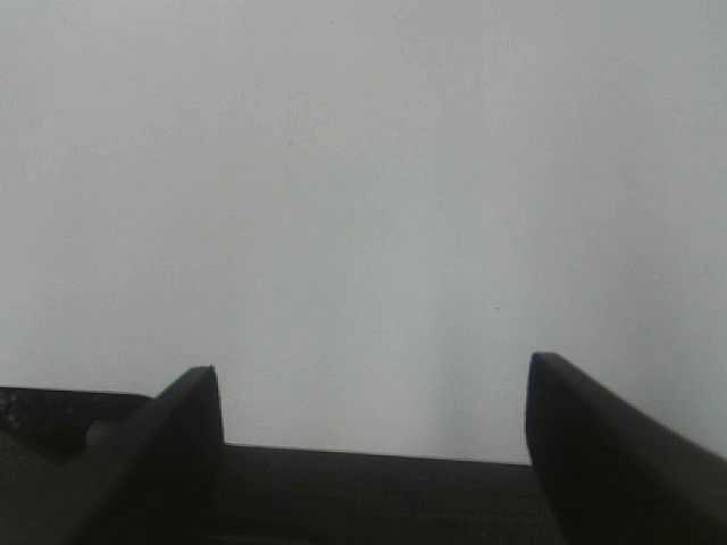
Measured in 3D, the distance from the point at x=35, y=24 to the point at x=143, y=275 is 21 centimeters.
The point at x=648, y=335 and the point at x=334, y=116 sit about 24 centimeters from each other.
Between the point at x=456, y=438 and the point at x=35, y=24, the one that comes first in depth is the point at x=456, y=438.
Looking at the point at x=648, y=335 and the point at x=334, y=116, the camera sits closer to the point at x=648, y=335.
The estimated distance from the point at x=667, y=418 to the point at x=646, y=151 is 16 centimeters.
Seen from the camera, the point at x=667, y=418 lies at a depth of 32 centimeters.
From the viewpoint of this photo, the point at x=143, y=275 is 35 centimeters away.
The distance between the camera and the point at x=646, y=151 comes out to 36 centimeters.
